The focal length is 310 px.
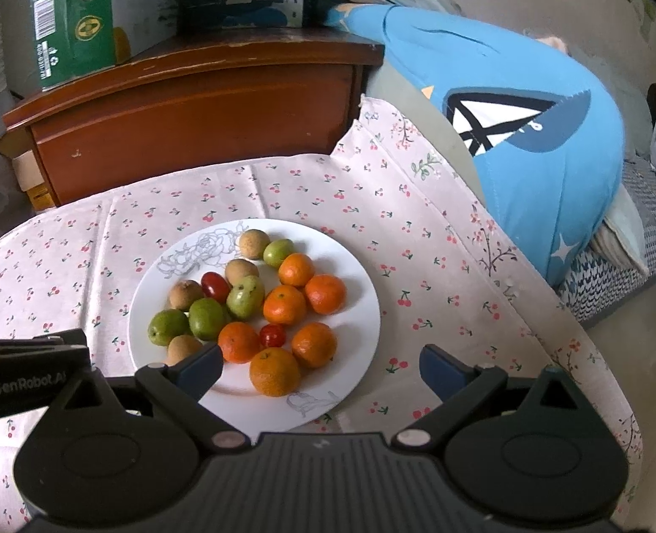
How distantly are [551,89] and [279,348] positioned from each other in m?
0.253

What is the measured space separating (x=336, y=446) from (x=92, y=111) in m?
0.406

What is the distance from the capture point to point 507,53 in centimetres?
16.5

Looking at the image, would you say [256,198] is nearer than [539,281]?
No

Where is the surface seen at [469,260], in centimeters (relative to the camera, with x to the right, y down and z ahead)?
(12.3, -0.5, 25.5)

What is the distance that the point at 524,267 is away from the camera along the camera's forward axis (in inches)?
8.02

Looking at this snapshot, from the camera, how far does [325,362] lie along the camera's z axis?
0.670 ft

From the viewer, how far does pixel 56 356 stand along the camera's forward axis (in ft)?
0.204

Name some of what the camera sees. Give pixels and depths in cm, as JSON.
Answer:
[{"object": "plate", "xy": [359, 284], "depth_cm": 26.2}]

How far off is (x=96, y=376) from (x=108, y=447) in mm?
34

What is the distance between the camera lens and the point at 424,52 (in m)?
0.246

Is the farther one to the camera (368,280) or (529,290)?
(368,280)

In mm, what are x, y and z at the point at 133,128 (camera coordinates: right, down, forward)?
(-233, -168, 300)

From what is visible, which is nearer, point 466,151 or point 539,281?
point 539,281

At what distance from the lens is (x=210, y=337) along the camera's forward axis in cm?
20.9

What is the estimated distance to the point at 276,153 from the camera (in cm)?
40.2

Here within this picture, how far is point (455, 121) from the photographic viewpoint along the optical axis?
0.766 feet

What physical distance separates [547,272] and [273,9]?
539mm
